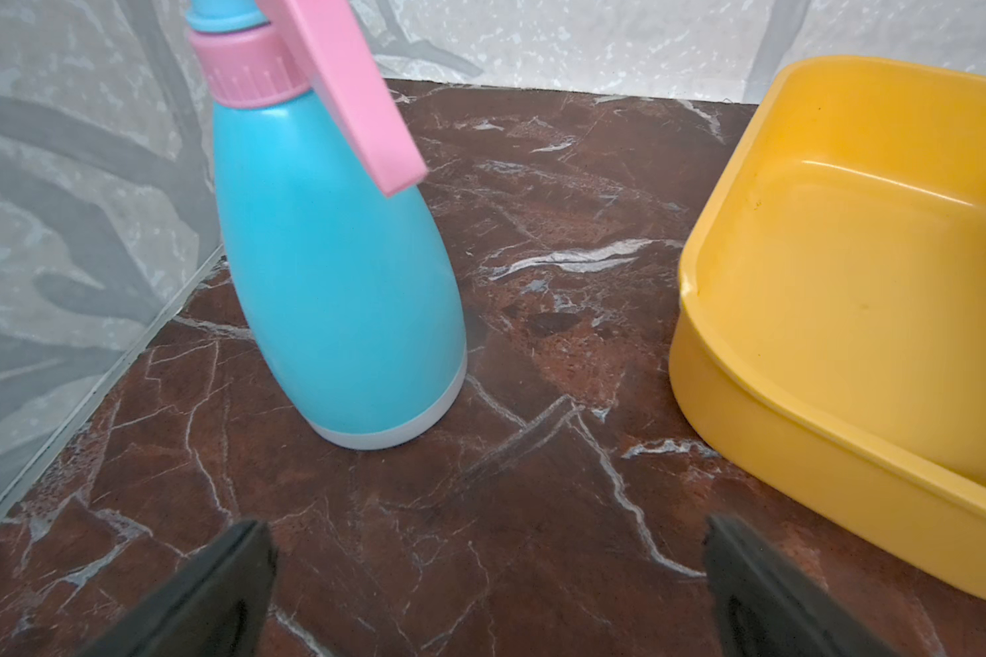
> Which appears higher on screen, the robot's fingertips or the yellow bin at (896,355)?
In the photo, the yellow bin at (896,355) appears higher than the robot's fingertips.
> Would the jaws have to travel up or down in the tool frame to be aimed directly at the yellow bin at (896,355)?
For pointing at the yellow bin at (896,355), the required vertical shift in the gripper frame is down.
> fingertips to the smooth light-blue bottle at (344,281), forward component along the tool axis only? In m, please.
0.061 meters.
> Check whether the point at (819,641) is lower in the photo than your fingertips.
Yes.
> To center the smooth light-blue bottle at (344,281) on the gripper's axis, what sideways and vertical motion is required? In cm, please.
Move the gripper 4.3 centimeters to the left and 2.8 centimeters up.
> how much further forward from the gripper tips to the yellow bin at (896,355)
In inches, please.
Looks like 4.2 inches.
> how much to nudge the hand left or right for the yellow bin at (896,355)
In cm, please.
Should be 18.7 centimeters to the right.
